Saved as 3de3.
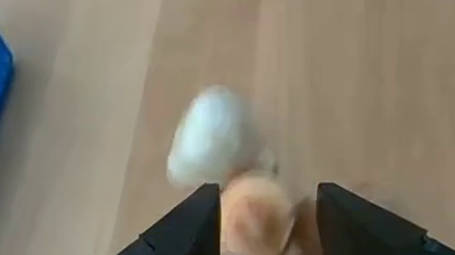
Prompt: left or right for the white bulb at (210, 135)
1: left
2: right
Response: 1

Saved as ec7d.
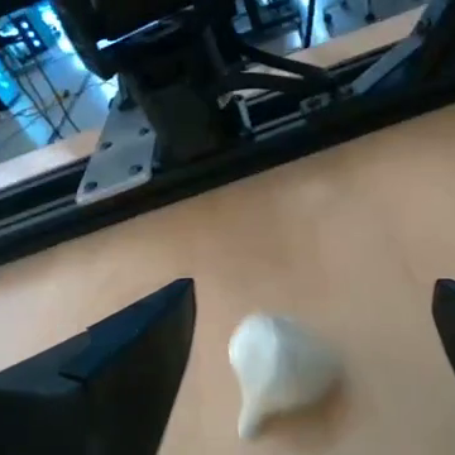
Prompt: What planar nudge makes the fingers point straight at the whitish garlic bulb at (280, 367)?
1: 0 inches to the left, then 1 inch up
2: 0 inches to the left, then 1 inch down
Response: 2

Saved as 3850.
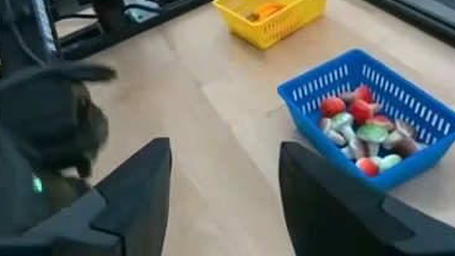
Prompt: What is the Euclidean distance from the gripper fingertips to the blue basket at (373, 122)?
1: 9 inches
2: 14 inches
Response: 2

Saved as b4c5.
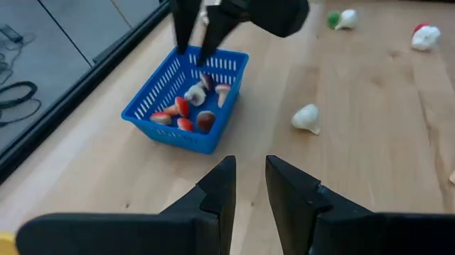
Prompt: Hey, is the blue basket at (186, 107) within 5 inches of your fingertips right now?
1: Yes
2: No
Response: 2

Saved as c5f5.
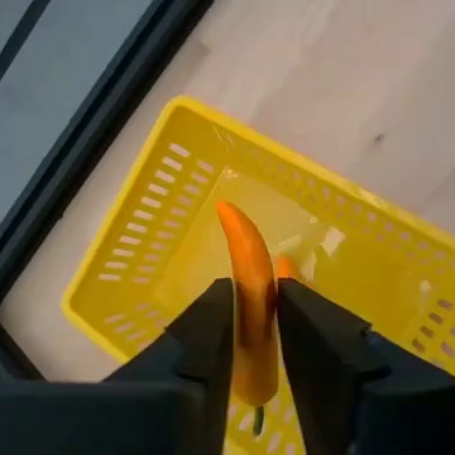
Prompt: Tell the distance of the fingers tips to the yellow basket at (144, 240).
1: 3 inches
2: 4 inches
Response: 2

